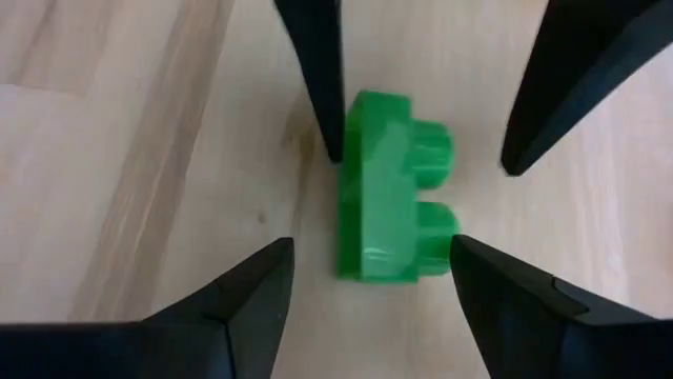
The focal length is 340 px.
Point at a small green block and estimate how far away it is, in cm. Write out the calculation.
Position in the image: (398, 230)
Endpoints: (397, 281), (401, 96)
Size in pixels = √((401 − 397)² + (281 − 96)²) = 185 px
Real size ≈ 6.3 cm
Depth = focal length × real size ÷ size in pixels = 340 × 6.3 ÷ 185 = 11.6 cm
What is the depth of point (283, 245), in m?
0.097
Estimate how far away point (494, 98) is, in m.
0.160
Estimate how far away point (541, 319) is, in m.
0.063
